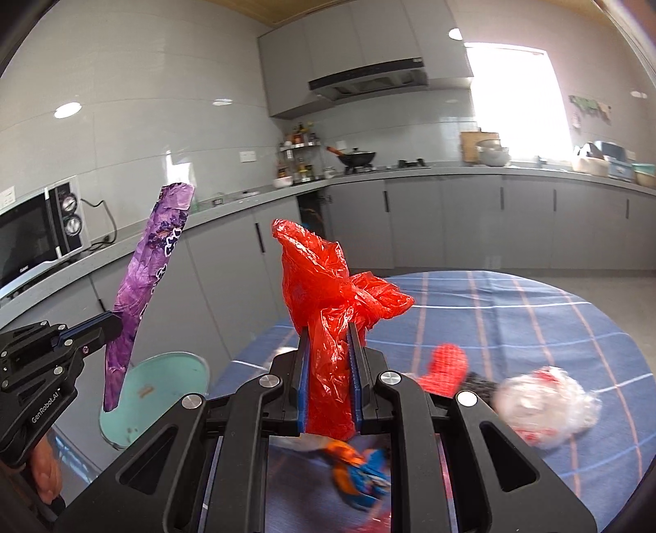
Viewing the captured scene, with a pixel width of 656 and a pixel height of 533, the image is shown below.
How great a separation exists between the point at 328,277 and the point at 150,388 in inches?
18.46

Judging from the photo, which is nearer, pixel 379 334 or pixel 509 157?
pixel 379 334

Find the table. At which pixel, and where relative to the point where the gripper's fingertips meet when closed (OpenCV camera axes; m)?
(533, 312), offset (0.317, 0.030, 0.156)

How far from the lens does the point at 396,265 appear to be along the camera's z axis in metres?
1.836

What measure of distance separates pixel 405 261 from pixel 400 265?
56 millimetres

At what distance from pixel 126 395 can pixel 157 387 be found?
0.071 metres

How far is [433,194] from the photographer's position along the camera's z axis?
1.521 m

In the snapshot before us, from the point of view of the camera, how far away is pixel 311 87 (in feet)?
5.299

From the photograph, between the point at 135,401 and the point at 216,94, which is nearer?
the point at 135,401

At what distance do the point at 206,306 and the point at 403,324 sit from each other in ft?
2.671

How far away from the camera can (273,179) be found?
2118 mm

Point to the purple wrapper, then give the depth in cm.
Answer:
[152,279], 16.3 cm

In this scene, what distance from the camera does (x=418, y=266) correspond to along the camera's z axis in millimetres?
1765

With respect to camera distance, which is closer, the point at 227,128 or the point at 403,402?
the point at 403,402

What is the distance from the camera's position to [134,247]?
0.619 m

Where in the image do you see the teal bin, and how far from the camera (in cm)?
(160, 394), 37.2 cm

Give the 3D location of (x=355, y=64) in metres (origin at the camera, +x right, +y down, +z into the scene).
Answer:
(0.245, -1.612, 1.509)

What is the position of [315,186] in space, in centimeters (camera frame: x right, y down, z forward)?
(-6.4, -55.4, 164.2)

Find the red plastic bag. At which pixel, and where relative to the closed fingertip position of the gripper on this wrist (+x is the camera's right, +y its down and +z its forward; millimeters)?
[328,287], offset (1, -28, -14)

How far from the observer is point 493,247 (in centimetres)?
146.2

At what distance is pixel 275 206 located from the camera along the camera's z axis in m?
1.292
